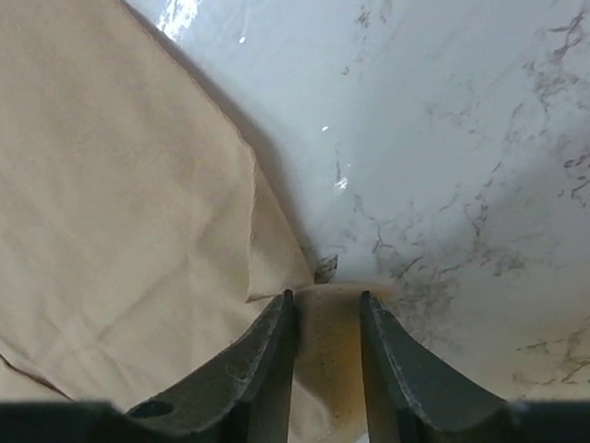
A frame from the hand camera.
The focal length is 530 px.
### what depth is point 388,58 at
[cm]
Approx. 12.0 cm

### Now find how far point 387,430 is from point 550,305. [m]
Approx. 0.073 m

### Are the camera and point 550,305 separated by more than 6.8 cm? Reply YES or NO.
YES

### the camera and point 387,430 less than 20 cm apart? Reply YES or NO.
YES

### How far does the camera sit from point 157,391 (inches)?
Approx. 7.9 in

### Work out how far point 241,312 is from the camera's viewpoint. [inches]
Approx. 6.6 in

